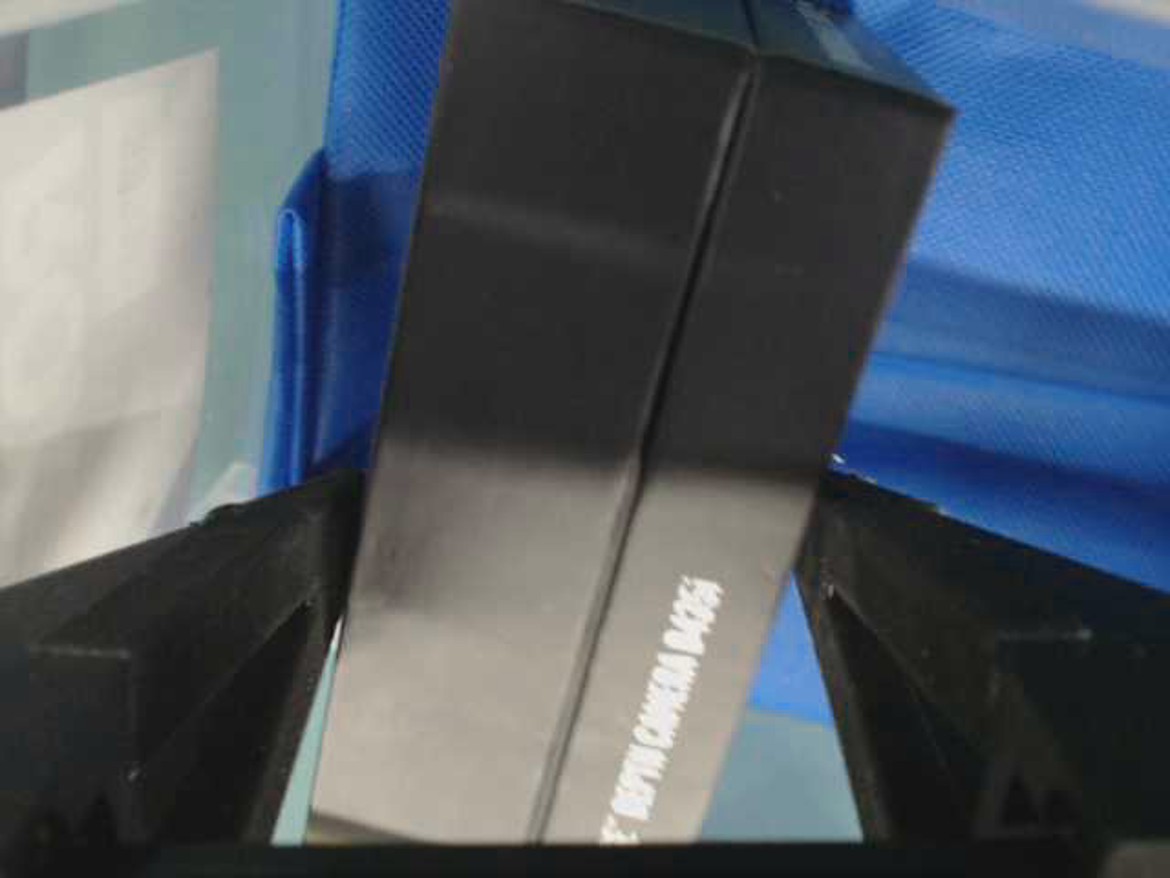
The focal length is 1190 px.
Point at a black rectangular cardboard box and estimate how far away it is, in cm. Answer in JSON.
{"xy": [671, 191], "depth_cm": 12.0}
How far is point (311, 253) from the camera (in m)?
0.203
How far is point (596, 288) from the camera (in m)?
0.126
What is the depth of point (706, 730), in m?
0.151
